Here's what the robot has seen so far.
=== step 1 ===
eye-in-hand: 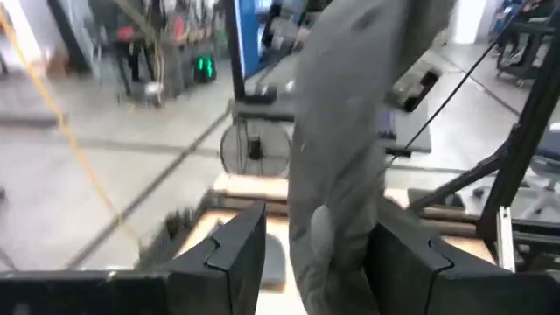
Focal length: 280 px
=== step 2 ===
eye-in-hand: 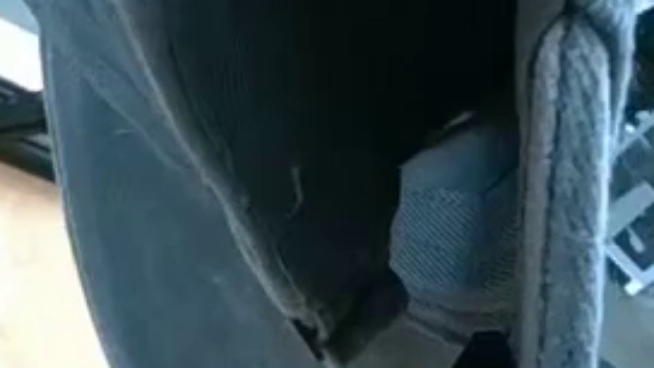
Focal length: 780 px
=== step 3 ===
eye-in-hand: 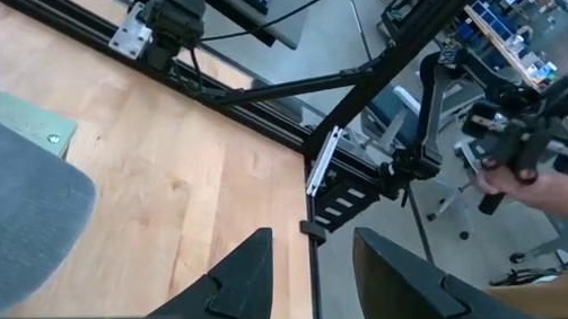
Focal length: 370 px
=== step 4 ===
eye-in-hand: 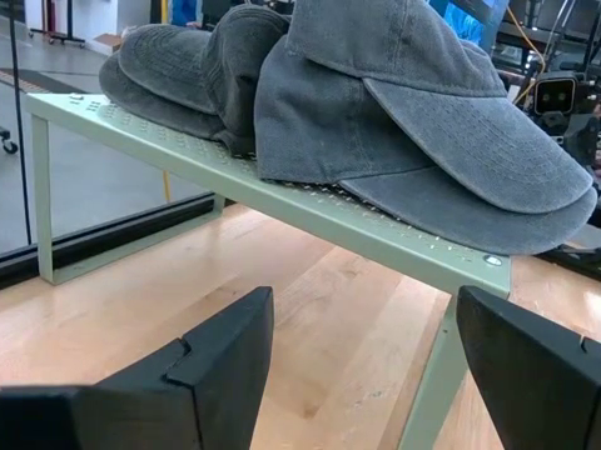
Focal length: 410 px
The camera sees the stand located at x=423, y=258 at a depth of 7.4 inches.
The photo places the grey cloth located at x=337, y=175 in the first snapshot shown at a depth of 3.2 inches.
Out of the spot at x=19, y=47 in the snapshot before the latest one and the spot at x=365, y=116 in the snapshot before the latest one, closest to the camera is the spot at x=19, y=47 in the snapshot before the latest one.
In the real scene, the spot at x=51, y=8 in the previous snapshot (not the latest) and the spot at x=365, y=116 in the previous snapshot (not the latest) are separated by 69.3 inches, point to point.
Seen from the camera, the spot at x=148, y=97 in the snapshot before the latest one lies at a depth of 25.5 inches.
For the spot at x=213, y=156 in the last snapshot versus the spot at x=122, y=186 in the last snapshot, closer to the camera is the spot at x=213, y=156 in the last snapshot.
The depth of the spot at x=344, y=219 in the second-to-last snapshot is 37.5 inches.
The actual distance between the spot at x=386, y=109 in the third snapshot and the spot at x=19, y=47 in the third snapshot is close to 69.5 inches.
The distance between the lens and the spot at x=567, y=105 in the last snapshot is 19.2 inches.
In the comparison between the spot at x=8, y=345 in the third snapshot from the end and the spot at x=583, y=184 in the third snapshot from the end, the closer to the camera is the spot at x=583, y=184 in the third snapshot from the end.
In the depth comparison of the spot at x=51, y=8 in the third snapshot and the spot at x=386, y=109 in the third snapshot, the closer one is the spot at x=51, y=8 in the third snapshot.
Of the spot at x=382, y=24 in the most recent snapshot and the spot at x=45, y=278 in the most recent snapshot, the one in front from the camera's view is the spot at x=382, y=24 in the most recent snapshot.
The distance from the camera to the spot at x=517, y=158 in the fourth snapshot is 8.3 inches.
